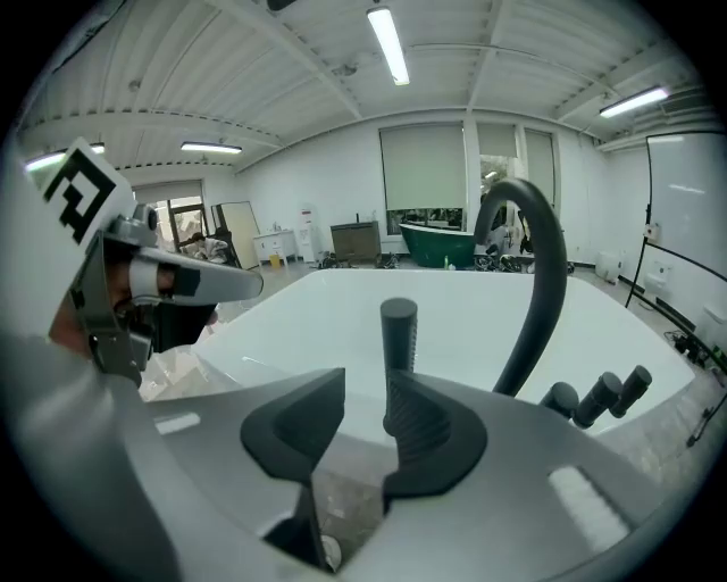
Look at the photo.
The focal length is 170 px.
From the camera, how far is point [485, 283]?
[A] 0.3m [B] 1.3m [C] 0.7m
C
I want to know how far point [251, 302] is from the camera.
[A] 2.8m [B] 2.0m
B
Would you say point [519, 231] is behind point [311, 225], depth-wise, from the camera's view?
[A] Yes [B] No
B
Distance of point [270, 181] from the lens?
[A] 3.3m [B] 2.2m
A
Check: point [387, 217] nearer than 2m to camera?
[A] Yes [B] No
B
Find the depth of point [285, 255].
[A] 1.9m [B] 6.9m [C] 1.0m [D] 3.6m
D
